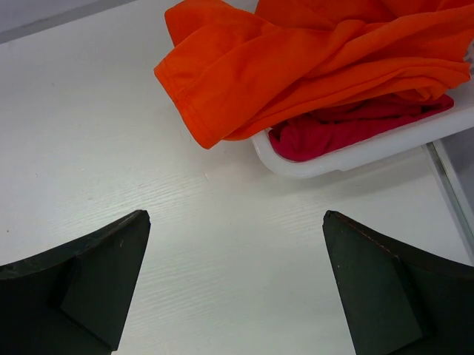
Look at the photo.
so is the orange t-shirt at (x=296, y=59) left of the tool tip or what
nope
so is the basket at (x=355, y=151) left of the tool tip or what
nope
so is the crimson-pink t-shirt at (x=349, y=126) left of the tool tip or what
nope
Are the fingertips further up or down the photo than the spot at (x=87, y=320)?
In the photo, the fingertips appear further up.
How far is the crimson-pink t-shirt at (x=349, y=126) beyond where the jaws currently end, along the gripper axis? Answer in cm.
Something like 14.0 cm.
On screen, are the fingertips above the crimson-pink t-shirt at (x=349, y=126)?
Nope.
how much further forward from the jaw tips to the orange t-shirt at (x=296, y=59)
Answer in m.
That'd be 0.153 m.
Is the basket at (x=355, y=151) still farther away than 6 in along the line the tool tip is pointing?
nope
